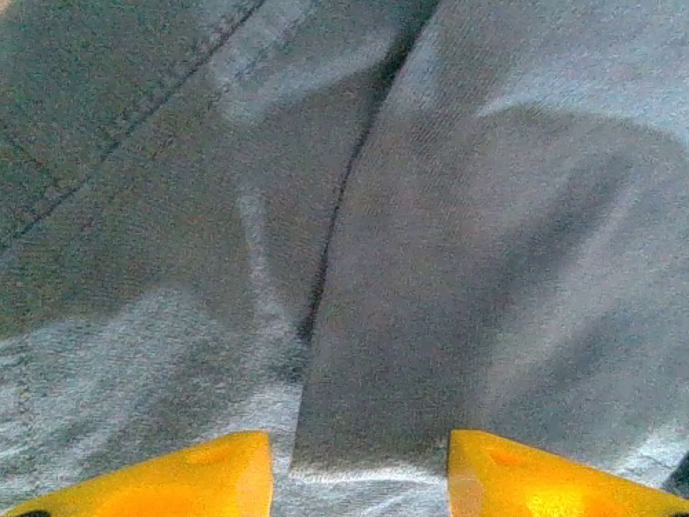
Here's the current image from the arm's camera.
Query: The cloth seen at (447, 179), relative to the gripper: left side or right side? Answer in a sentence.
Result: In this image, the cloth seen at (447, 179) sits on the gripper's right.
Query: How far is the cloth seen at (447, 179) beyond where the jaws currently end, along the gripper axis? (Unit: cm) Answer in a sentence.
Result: In the pointing direction, the distance still to close between the jaws and the cloth seen at (447, 179) is 2.7 centimeters.
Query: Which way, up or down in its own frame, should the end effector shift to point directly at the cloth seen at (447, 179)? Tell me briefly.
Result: Move the gripper up.
